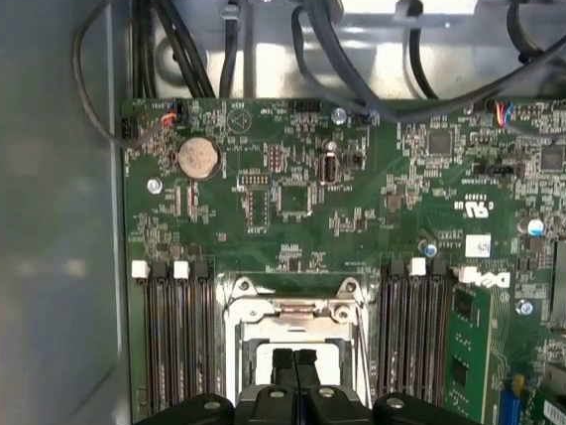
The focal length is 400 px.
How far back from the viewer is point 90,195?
0.566 ft

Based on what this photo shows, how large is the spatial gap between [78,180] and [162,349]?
102mm

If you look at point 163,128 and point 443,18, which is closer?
point 443,18

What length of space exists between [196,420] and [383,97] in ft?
0.585

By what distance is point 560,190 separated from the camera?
205 millimetres

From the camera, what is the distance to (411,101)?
0.197 m

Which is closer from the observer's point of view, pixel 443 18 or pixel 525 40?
pixel 443 18

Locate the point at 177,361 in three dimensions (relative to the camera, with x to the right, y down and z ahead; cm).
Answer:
(-5.7, 8.0, 21.0)

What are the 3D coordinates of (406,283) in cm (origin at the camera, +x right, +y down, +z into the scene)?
(6.4, 3.7, 20.5)

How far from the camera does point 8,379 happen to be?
0.118m

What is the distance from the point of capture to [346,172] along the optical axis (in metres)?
0.203

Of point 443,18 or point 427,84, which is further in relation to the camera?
point 427,84

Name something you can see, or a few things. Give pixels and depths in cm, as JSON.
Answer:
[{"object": "case wall", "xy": [38, 217], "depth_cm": 13.3}, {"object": "green memory module", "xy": [468, 344], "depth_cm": 18.8}]

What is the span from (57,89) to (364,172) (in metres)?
0.141

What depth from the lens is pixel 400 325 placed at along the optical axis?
207 millimetres

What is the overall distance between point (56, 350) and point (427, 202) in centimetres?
18.0

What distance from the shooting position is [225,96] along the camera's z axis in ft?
0.686

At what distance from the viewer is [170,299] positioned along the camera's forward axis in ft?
0.670
